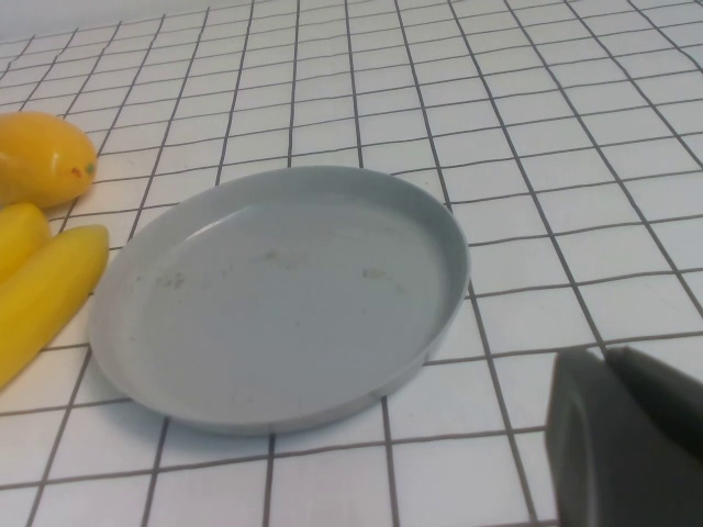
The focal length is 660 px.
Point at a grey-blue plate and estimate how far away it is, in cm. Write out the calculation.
Pixel: (276, 298)
Opposite edges: (90, 327), (468, 275)
Size in the image = sqrt((468 - 90)**2 + (327 - 275)**2) = 382 px
Actual size ~ 18.9 cm
Distance from the camera = focal length * actual size / size in the image = 660 * 18.9 / 382 = 32.7 cm
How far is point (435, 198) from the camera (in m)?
0.38
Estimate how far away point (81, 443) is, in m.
0.30
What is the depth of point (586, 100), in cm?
48.1
